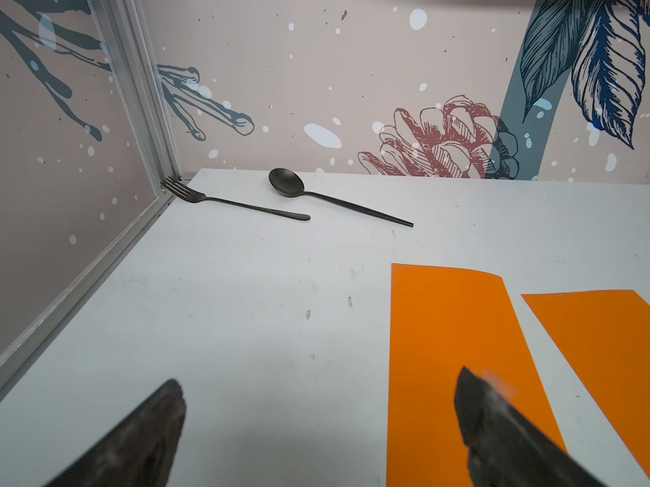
* **the orange paper at <625, 364> ahead of fingertips along the gripper's axis (cm):** 8.7
* **L/R of the orange paper at <625, 364> w.r.t. gripper:** right
